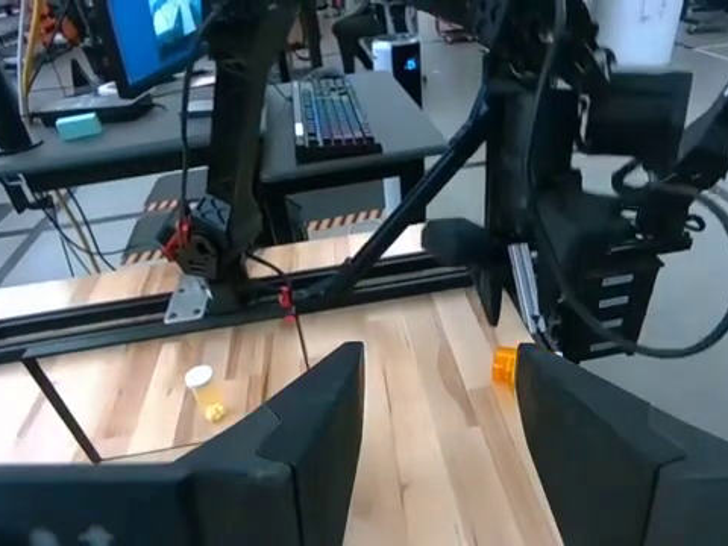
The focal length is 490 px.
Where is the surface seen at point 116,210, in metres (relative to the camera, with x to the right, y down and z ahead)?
(-1.363, -0.347, 2.796)

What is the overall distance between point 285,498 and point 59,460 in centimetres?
56.5

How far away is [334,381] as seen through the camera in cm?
8.5

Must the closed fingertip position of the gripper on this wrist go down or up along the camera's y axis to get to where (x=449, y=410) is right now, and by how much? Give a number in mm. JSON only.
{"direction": "down", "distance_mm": 121}

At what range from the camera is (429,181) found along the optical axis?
0.57 m

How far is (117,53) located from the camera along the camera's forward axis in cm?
68.6

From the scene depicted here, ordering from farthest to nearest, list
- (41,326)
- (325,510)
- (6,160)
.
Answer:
(6,160), (41,326), (325,510)

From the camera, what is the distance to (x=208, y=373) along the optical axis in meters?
0.50

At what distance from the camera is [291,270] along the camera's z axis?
28.60 inches

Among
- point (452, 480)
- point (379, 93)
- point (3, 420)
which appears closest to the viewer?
point (452, 480)

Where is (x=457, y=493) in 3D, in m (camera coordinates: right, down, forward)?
(0.083, 0.195, 0.425)

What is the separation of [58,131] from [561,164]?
891 mm

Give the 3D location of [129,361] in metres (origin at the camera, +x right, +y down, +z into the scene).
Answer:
(-0.285, 0.108, 0.616)

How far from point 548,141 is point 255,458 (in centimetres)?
38.7

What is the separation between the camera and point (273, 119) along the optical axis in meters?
1.06

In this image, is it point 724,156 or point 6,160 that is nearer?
point 724,156

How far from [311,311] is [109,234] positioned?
230.8 centimetres

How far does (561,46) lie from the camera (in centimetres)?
34.6

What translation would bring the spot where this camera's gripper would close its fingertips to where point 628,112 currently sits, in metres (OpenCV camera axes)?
(0.183, -0.142, 0.250)

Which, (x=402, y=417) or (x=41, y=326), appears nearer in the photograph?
(x=402, y=417)

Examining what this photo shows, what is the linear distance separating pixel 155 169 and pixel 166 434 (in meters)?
0.50

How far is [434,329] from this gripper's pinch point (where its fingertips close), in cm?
49.7

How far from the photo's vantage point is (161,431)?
524mm

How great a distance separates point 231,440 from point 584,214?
1.308 ft

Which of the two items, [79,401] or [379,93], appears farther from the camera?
[379,93]

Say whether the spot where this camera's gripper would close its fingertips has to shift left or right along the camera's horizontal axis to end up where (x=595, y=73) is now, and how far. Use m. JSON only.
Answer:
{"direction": "right", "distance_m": 0.155}

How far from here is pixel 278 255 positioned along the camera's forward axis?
76.7 cm
